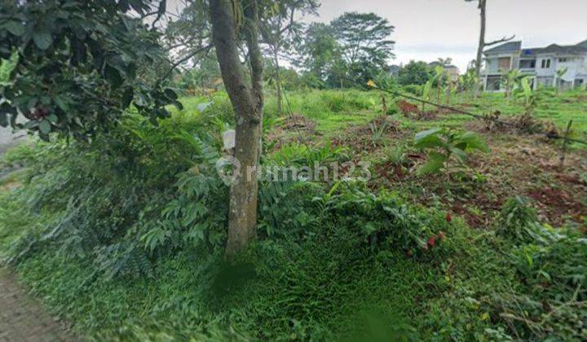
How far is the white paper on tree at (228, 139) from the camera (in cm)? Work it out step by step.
Endpoints: (228, 129), (228, 150)
Actual size ≈ 15.7 cm
Apparent size = 150 − 129 = 21 px
Focal length ≈ 330 px
Depth = focal length × actual size / apparent size = 330 × 15.7 / 21 = 246.7 cm
